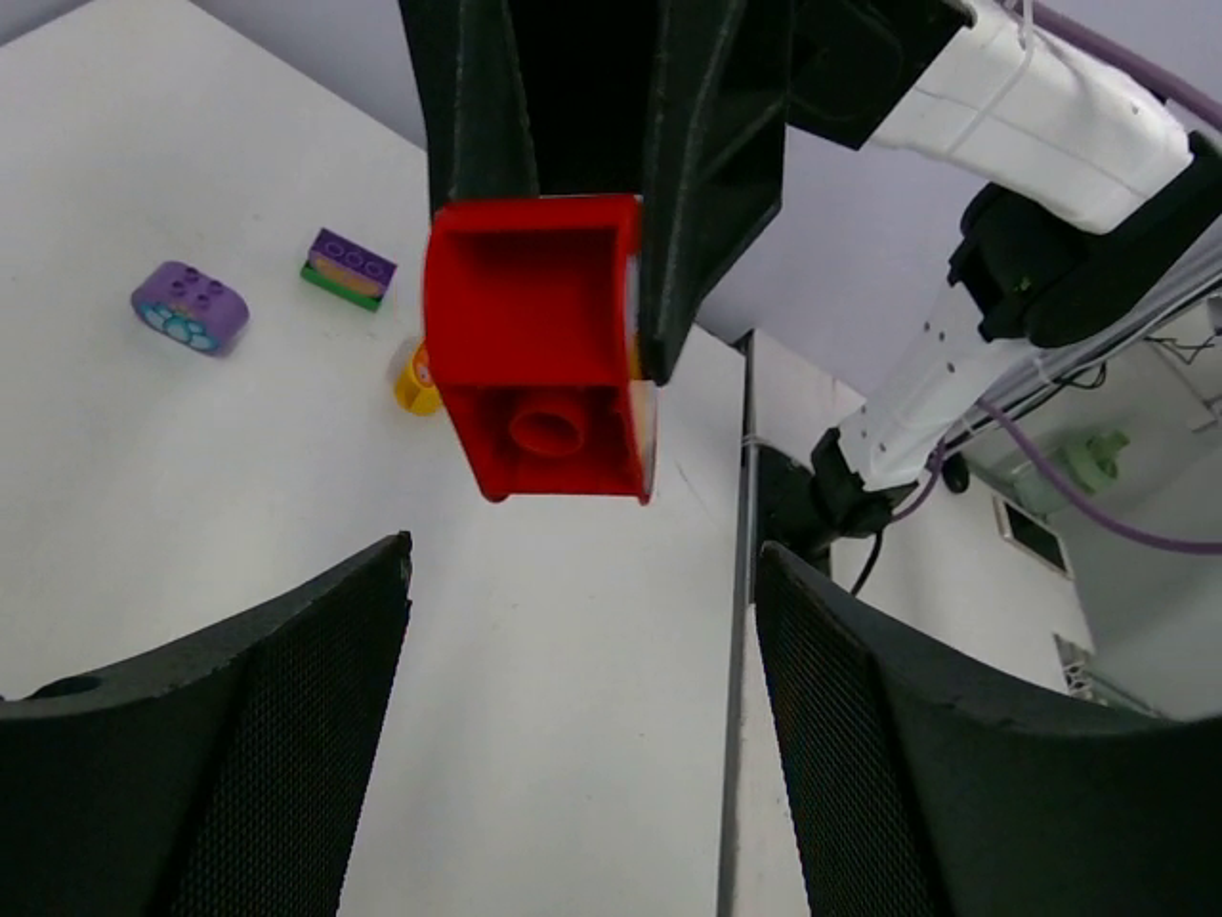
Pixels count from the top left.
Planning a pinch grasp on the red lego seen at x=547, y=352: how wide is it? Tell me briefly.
The real-world width of the red lego seen at x=547, y=352 is close to 3 cm.
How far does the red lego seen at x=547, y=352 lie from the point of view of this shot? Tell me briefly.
The red lego seen at x=547, y=352 has a depth from the camera of 11 cm.
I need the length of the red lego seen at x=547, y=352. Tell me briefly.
Tip to tip, the red lego seen at x=547, y=352 measures about 5 cm.
